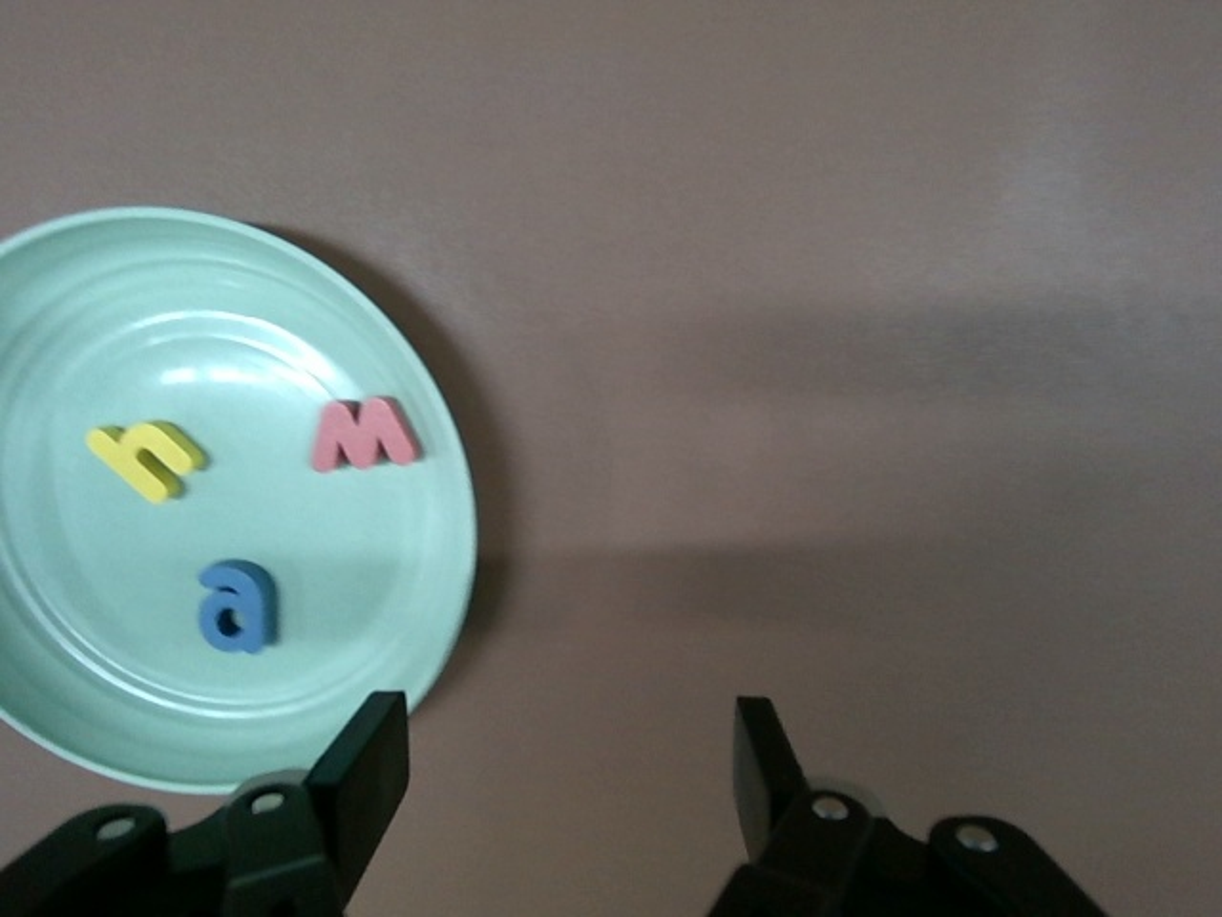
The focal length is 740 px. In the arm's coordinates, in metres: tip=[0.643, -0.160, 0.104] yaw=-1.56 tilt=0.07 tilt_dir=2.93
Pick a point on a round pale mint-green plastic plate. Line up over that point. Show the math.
Round pale mint-green plastic plate: pixel (117, 327)
Spot straight below the gripper: (593, 589)
Error right in the image ≈ -0.160 m
Error up in the image ≈ 0.099 m
Image right, in the arm's axes = (cos(yaw), sin(yaw)) = (cos(-1.56), sin(-1.56)) = (0.011, -1.000)
Image up, in the arm's axes = (-sin(yaw), cos(yaw)) = (1.000, 0.011)
Move = error right * image right + error up * image up = -0.160 * (0.011, -1.000) + 0.099 * (1.000, 0.011) = (0.097, 0.161) m
Goal = tip + move = (0.643, -0.160) + (0.097, 0.161) = (0.740, 0.001) m
Length of the move = sqrt(0.097^2 + 0.161^2) = 0.188 m
Already lined up (within 0.02 m)? 0.188 >= 0.02, so no
